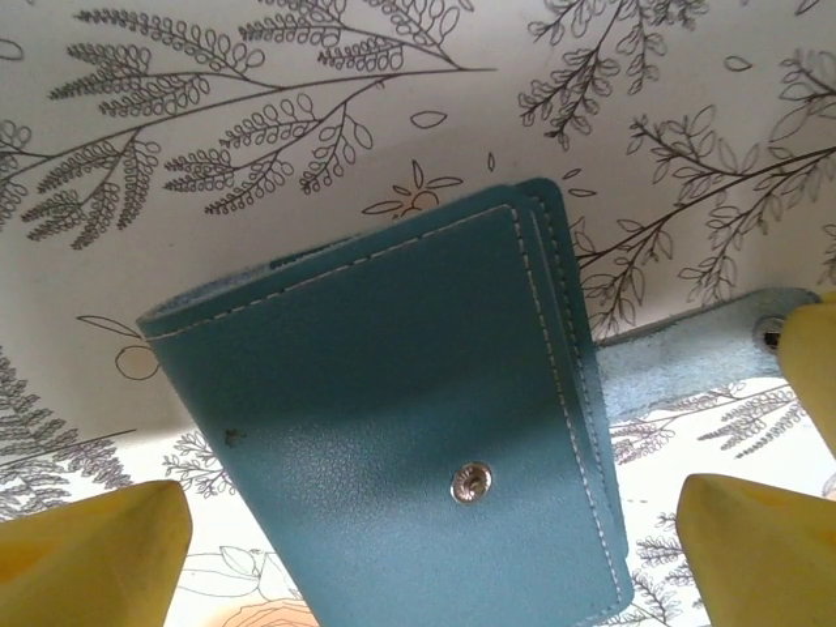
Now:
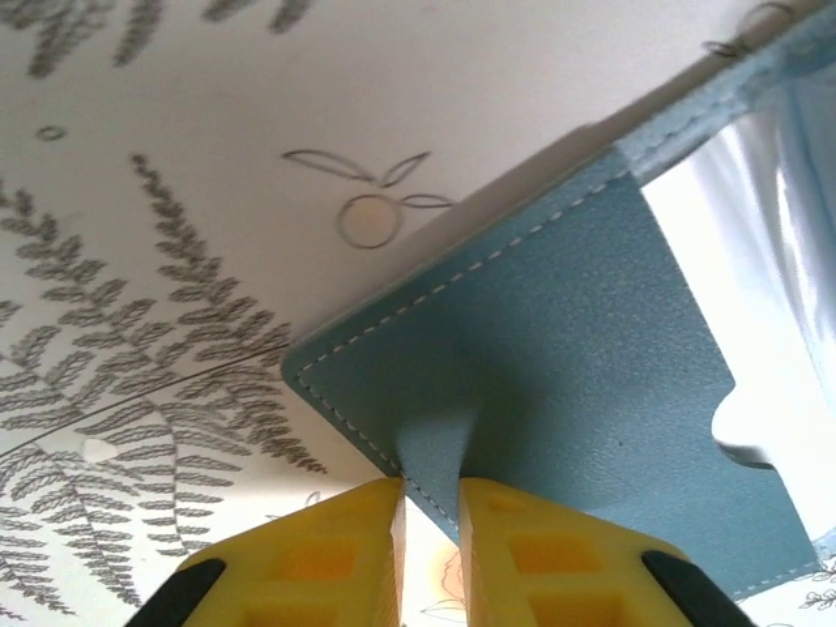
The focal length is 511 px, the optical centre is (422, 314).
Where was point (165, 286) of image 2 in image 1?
out of view
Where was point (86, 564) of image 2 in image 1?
out of view
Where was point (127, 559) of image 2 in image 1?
out of view
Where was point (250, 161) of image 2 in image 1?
[53, 319]
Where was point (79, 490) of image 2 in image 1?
out of view
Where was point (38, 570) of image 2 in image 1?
out of view
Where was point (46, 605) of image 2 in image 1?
out of view
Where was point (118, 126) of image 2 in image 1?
out of view
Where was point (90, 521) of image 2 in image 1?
out of view
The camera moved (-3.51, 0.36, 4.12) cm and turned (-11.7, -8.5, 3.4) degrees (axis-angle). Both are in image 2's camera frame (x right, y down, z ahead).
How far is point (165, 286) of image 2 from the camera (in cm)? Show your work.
Match in image 1: out of view, so can't triangulate
Estimated depth ≈ 7.5 cm
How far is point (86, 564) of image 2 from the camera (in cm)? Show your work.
Match in image 1: out of view, so can't triangulate
Estimated depth ≈ 11.1 cm
